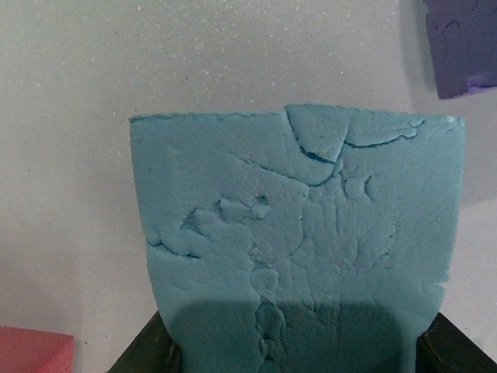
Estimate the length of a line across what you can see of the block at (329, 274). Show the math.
Actual span ≈ 5.1 cm
Endpoints: (149, 274), (447, 274)
Span in the image = 447 - 149 = 298 px
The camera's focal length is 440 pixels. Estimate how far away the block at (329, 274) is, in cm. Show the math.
Distance from the camera = focal length * actual span / span in the image = 440 * 5.1 / 298 = 7.5 cm
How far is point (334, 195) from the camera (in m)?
0.072
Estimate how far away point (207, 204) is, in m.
0.072
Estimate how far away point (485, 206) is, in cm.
14.4
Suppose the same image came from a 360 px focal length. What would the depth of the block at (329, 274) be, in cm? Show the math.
Distance from the camera = focal length * actual span / span in the image = 360 * 5.1 / 298 = 6.2 cm
